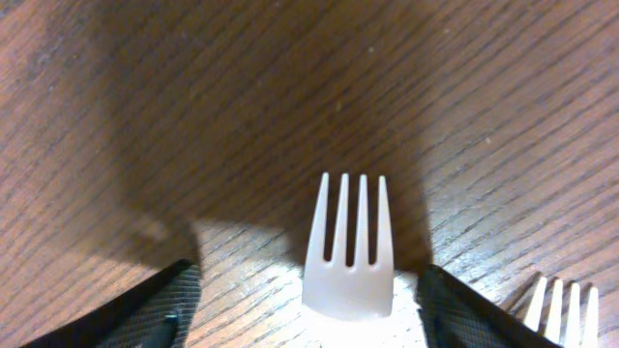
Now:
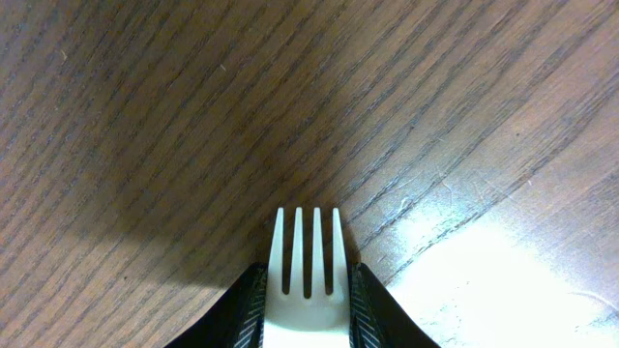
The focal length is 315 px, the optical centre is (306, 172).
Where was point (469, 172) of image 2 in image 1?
out of view
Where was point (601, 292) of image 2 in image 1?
out of view
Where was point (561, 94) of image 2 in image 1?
out of view
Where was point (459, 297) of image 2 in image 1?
out of view
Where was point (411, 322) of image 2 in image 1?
on the gripper
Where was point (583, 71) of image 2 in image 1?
out of view
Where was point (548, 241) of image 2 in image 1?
out of view
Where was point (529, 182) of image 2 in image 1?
out of view
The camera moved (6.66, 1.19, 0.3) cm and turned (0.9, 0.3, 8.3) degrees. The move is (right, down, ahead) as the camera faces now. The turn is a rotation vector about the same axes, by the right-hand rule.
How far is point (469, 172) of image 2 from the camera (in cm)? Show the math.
In image 1: out of view, so can't triangulate
Depth by eye ≈ 8.6 cm
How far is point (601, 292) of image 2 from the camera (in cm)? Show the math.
In image 1: out of view, so can't triangulate
Depth by eye ≈ 9.6 cm
